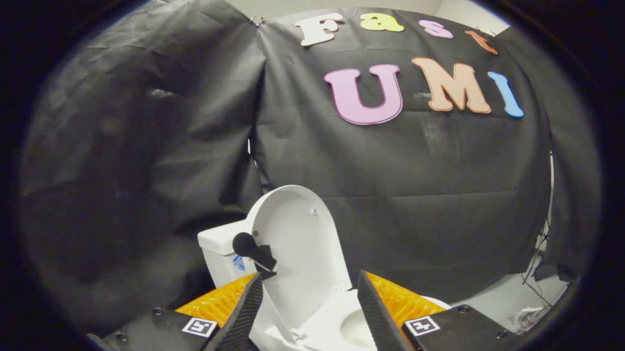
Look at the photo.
Tell me how far into the scene the point at (450, 139) sits, measured from the camera.
=> 62.1 cm
Which has more distance from the camera: the small square marker @ (200, 326) or the point at (476, 121)?
=> the point at (476, 121)
The toilet lid @ (301, 246) and the black knob-like handle @ (253, 250): which one is nearer to the camera?
=> the black knob-like handle
So how far away from us is the tank @ (220, 250) in this picture?
=> 31.3 cm
Looking at this photo, what's the depth of the white toilet @ (323, 337)?
=> 29.2 cm
Need depth of the point at (297, 328) from the camera.
=> 33.2 cm
I'd like to know which is nearer the camera: the point at (261, 166) or the point at (278, 209).
=> the point at (278, 209)
Estimate the distance from the camera to the point at (214, 67).
=> 62.1 cm
